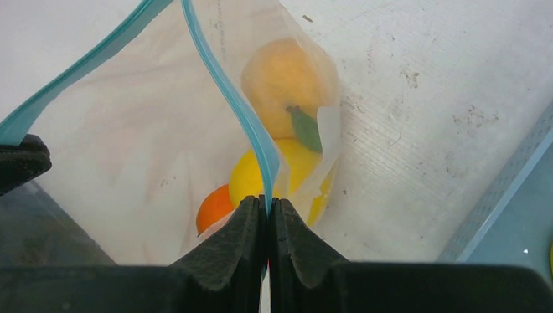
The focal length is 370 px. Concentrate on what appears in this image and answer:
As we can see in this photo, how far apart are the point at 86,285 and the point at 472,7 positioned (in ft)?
1.33

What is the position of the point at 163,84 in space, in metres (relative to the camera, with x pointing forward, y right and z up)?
(0.417, -0.130, 0.082)

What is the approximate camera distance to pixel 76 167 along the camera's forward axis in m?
0.44

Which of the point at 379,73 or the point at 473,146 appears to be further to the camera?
the point at 379,73

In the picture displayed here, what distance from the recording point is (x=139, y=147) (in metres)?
0.42

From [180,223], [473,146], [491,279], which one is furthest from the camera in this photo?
[180,223]

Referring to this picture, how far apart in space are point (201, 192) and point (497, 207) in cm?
27.5

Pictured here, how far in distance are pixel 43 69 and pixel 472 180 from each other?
1.699ft

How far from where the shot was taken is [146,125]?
42.0cm

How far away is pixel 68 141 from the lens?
44.6 cm

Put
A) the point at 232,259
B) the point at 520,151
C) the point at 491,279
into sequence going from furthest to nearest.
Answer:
the point at 520,151 > the point at 232,259 > the point at 491,279

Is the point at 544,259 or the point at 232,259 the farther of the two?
the point at 544,259

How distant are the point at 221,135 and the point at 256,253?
302mm

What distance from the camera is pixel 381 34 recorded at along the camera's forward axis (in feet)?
1.19

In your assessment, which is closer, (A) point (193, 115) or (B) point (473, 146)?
(B) point (473, 146)

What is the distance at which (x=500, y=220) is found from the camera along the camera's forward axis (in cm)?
32.2

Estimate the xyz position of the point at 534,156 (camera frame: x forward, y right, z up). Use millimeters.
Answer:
(247, 176, 0)

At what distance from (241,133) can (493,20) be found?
0.27 metres

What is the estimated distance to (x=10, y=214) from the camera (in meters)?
0.43

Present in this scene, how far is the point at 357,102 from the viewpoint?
36.4cm

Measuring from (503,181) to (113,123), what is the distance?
16.00 inches

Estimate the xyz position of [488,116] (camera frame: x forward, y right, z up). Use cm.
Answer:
(33.3, 19.5, 3.6)

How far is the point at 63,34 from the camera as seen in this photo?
1.516 feet
